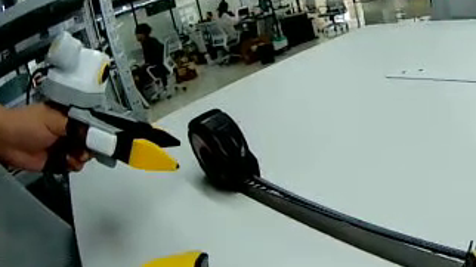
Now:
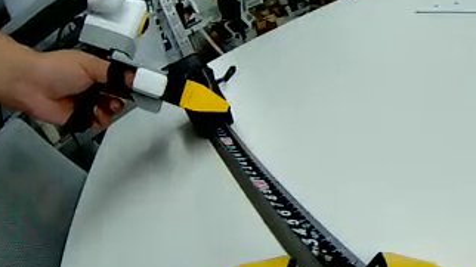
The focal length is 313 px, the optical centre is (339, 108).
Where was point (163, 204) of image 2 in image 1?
[226, 255]
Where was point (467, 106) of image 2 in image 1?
[467, 155]
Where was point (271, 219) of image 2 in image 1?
[368, 246]
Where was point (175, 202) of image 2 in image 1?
[241, 252]
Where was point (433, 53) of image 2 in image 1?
[420, 115]
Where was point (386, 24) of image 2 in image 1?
[360, 87]
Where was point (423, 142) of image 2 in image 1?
[448, 180]
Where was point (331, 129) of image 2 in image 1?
[370, 177]
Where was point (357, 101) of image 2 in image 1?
[377, 155]
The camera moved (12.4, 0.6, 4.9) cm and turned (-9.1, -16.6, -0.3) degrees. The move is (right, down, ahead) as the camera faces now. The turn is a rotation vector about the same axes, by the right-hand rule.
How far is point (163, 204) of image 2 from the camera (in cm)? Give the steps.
Same point in image 1: (226, 255)
Lens distortion: too large to triangulate
Depth by eye ≈ 22.5 cm
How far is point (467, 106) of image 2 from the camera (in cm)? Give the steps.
Same point in image 1: (467, 155)
Lens distortion: too large to triangulate
Depth by eye ≈ 20.7 cm
